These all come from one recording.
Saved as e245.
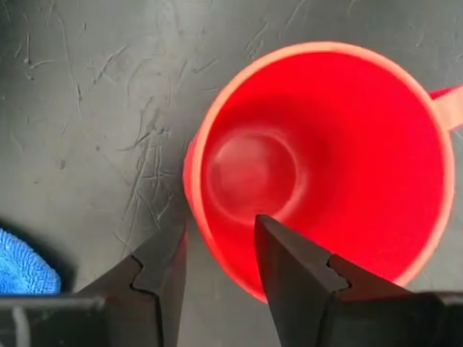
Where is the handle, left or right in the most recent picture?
right
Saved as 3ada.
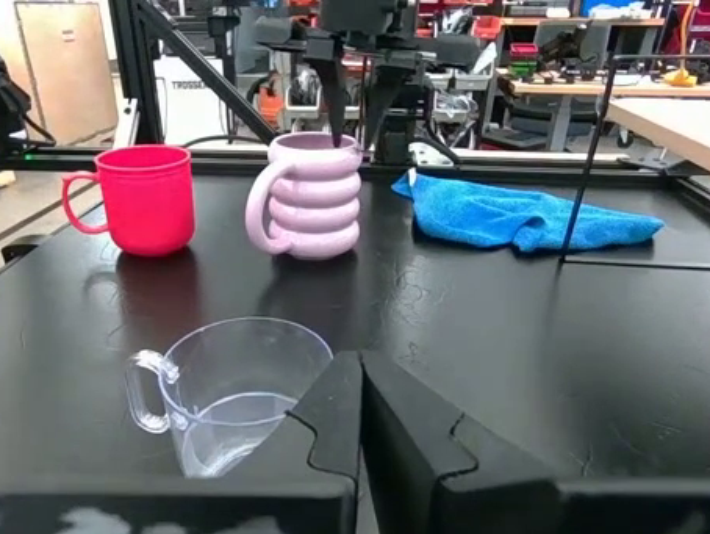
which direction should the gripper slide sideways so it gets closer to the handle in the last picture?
left
